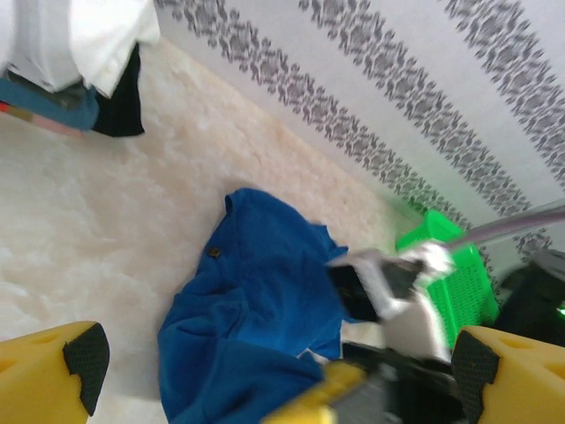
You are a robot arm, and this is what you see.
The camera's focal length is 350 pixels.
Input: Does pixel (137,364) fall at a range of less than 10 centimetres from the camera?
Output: no
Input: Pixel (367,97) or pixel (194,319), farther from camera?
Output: It would be pixel (367,97).
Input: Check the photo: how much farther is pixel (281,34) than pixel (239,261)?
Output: Around 10.4 centimetres, I think.
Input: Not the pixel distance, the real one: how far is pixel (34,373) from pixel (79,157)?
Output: 34.1 centimetres or so.
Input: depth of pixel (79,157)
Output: Somewhere near 35.7 centimetres.
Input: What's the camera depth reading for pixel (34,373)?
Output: Maybe 6.8 centimetres.
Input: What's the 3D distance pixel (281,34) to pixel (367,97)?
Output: Straight line: 18.1 centimetres.
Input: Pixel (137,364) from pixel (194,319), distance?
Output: Just about 6.4 centimetres.
